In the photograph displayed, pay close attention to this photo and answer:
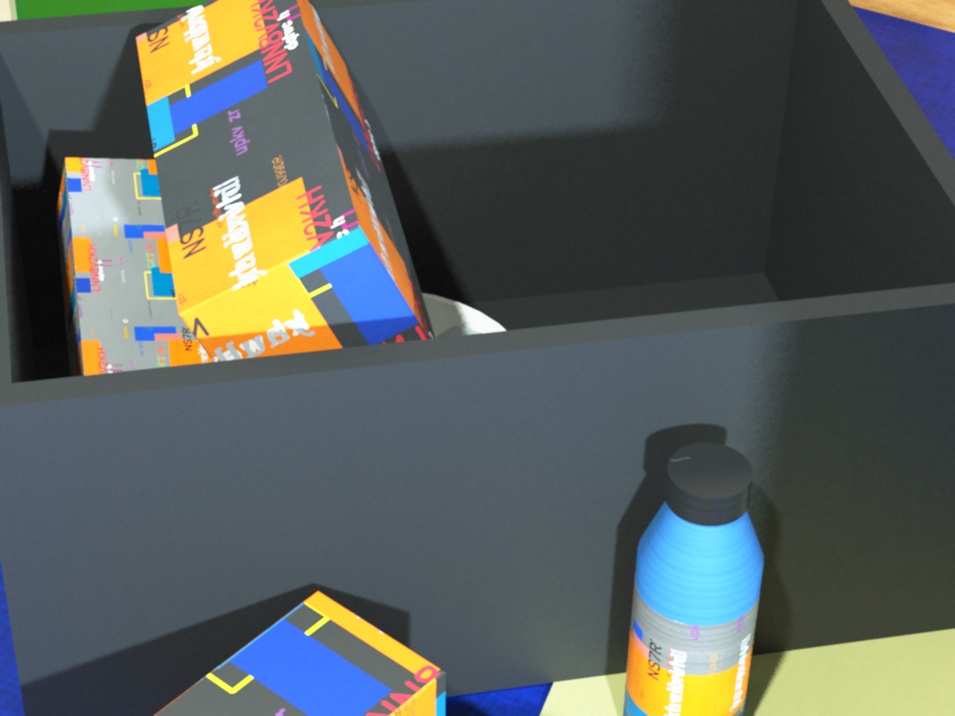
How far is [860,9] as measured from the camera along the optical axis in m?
1.31

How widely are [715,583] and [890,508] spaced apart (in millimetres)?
106

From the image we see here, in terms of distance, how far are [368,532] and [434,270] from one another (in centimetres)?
26.7

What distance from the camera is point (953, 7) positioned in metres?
1.29

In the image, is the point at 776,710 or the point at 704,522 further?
the point at 776,710

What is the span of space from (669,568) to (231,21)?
29.6cm

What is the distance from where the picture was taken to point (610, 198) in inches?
41.27

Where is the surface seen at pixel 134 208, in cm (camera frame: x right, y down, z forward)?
(-14.2, -6.2, 91.9)

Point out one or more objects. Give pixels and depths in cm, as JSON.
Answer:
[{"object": "box", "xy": [273, 186], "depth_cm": 80.8}]

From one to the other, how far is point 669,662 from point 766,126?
0.33 m

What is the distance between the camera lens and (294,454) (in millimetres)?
779

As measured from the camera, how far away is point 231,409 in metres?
0.76

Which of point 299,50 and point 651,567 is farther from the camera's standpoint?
point 299,50

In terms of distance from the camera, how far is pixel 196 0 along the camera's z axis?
100.63 inches

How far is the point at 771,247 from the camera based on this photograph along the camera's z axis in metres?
1.08

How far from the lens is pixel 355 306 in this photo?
790 mm

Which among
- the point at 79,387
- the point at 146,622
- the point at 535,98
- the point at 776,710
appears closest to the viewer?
the point at 79,387

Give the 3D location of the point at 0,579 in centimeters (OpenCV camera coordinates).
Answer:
(-19.9, 9.2, 92.2)
